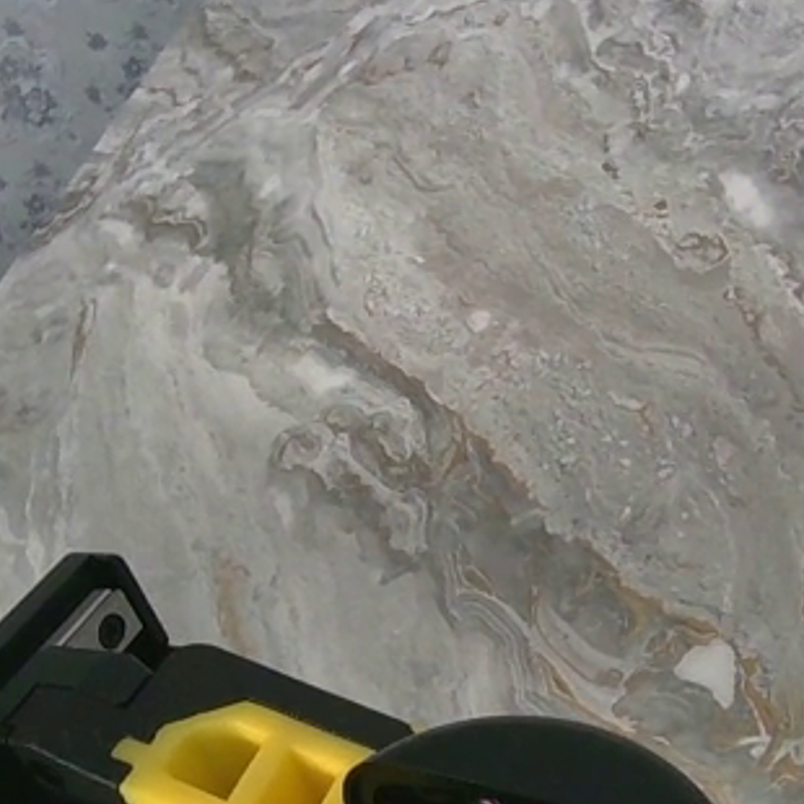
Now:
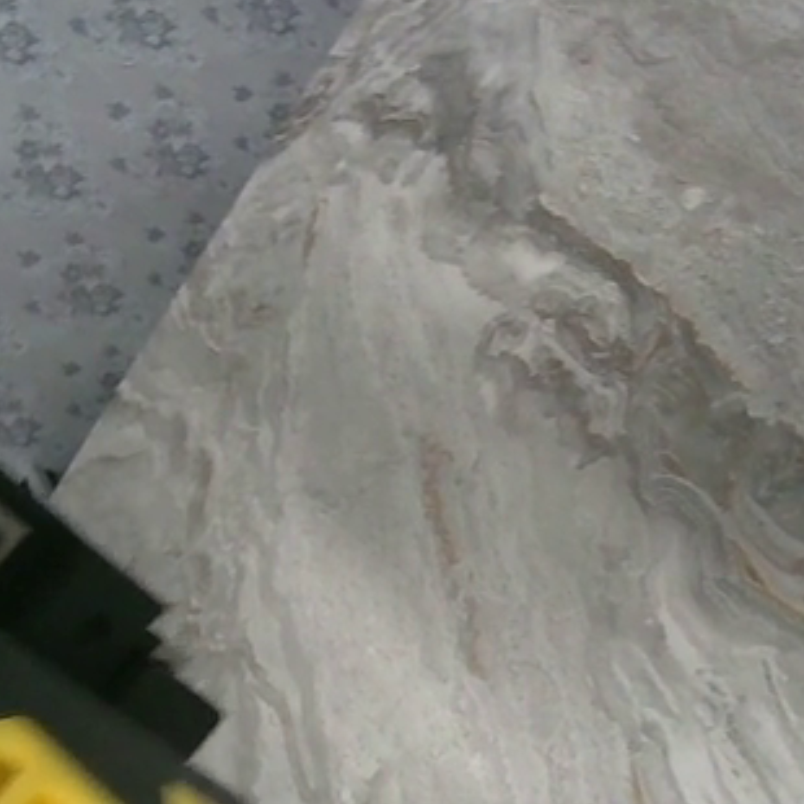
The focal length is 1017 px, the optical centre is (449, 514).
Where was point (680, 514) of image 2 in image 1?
[487, 629]
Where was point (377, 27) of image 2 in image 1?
[145, 128]
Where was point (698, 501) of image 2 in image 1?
[504, 616]
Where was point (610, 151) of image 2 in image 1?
[396, 271]
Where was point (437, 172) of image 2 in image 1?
[217, 279]
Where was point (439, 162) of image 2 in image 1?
[219, 269]
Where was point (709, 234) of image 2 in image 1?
[497, 356]
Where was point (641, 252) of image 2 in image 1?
[432, 371]
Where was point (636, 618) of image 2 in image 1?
hidden
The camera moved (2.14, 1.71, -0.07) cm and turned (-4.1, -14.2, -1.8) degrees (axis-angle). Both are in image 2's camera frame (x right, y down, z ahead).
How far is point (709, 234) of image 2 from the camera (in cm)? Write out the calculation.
Same point in image 1: (497, 356)
Lens distortion: small
Corrected for the turn = (497, 356) rotated by (4.1, 14.2, 1.8) degrees = (767, 277)
Shift in x = 767 - 709 = 58 px
Pixels from centre = 767 - 449 = 318 px
Depth = (focal length * move right - pixels from centre * move ahead) / shift = (1017 * 2.14 - 318 * (-0.07)) / 58 = (2176.38 - (-22.26)) / 58 = 2198.64 / 58 = 37.9 cm
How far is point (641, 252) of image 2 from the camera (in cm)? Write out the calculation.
Same point in image 1: (432, 371)
Lens distortion: small
Corrected for the turn = (432, 371) rotated by (4.1, 14.2, 1.8) degrees = (696, 294)
Shift in x = 696 - 641 = 55 px
Pixels from centre = 696 - 449 = 247 px
Depth = (focal length * move right - pixels from centre * move ahead) / shift = (1017 * 2.14 - 247 * (-0.07)) / 55 = (2176.38 - (-17.29)) / 55 = 2193.67 / 55 = 39.9 cm
